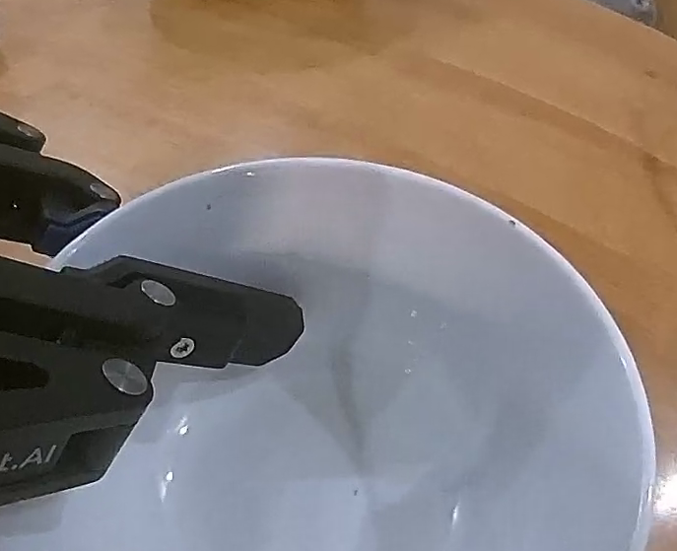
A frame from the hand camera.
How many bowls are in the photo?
There is one bowl.
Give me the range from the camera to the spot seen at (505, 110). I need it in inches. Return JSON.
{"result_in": 10.3}
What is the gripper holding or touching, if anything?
The rim of the white bowl
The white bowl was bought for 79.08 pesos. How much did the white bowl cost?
79.08 pesos
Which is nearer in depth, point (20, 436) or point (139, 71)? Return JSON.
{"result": "point (20, 436)"}
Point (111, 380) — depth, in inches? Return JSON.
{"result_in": 3.1}
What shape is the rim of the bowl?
Round
